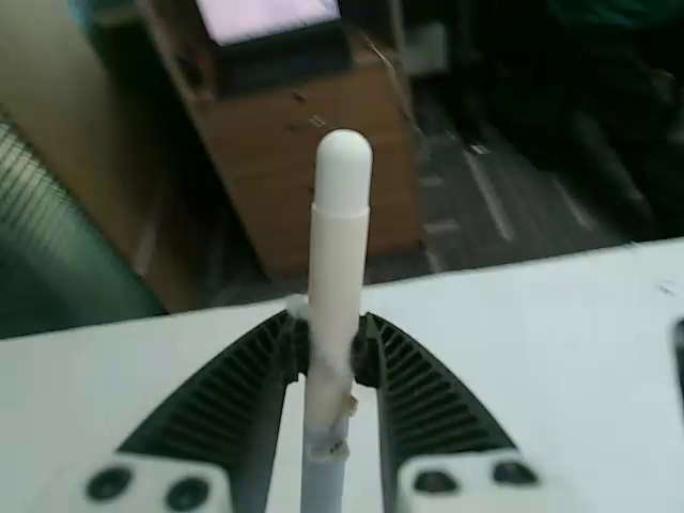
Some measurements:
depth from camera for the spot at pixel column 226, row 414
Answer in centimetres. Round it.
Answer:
9
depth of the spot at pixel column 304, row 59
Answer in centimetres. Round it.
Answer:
117
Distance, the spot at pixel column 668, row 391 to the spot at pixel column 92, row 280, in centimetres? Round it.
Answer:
106
